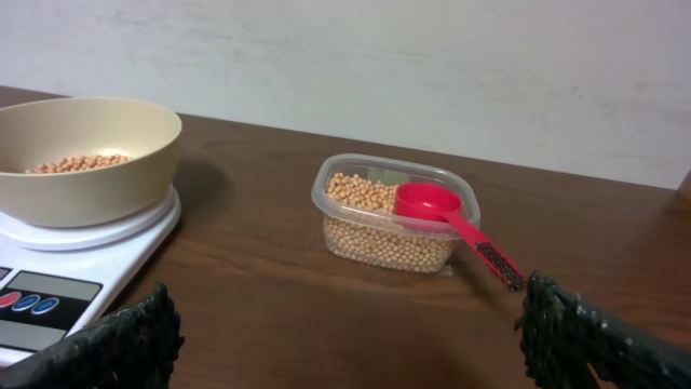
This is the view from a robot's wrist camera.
forward gap from the fingertips along the tool axis to the scale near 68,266: 15.5 cm
fingertip distance (the bowl near 56,129): 39.8 cm
the scale offset from gripper (L/R): left: 22.0 cm
